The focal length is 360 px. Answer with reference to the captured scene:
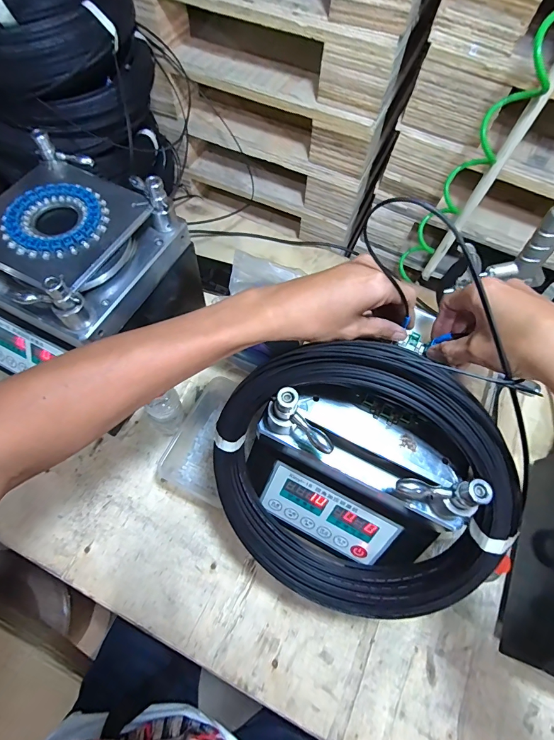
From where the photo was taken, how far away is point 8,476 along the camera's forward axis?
0.252m

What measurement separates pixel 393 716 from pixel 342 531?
26.3cm

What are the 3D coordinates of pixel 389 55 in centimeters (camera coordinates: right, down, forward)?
(17.7, -49.6, 56.5)

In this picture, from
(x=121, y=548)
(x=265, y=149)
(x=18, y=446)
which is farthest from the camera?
(x=265, y=149)

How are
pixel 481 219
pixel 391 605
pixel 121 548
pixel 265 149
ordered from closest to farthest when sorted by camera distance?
pixel 391 605, pixel 121 548, pixel 481 219, pixel 265 149

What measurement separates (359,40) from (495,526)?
2.295 feet

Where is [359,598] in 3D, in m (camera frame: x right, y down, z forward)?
(0.090, 0.248, 0.388)

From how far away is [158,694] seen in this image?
488 millimetres

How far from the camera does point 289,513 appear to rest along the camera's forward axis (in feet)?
1.432

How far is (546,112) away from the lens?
2.020 feet

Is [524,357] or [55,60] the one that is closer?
[524,357]

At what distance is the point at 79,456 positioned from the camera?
57.8cm

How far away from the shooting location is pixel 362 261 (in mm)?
309

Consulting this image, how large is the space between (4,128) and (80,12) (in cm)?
24.2

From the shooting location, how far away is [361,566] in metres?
0.424

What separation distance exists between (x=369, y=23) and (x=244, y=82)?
0.265 meters

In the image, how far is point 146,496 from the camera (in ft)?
1.838

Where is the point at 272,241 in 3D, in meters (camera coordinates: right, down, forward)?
(-0.011, -0.286, 0.799)

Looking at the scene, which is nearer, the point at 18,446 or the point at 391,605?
the point at 18,446

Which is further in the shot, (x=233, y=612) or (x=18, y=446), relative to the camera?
(x=233, y=612)

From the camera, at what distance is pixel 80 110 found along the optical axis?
579 millimetres

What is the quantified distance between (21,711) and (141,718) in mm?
268

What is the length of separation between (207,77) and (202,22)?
0.187 meters
